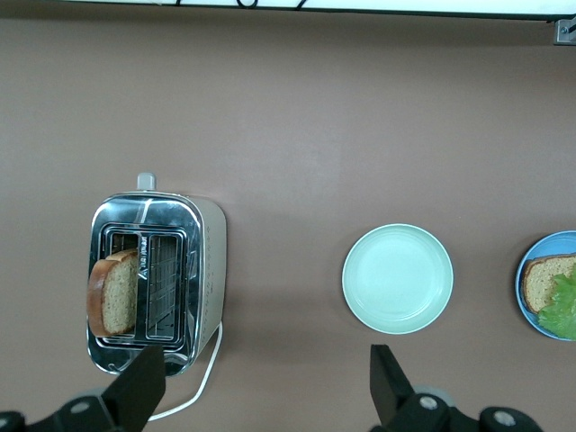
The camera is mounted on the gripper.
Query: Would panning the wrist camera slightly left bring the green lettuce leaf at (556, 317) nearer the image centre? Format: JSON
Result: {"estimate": "no"}
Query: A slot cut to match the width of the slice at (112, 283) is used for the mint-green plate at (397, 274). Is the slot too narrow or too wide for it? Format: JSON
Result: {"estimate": "too narrow"}
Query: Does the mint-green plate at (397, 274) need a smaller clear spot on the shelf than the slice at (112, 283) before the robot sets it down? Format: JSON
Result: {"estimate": "no"}
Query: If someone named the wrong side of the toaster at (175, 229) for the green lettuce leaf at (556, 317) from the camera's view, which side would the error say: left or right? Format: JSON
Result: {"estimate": "left"}
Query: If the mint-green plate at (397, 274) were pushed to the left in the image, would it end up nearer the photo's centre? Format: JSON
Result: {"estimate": "yes"}
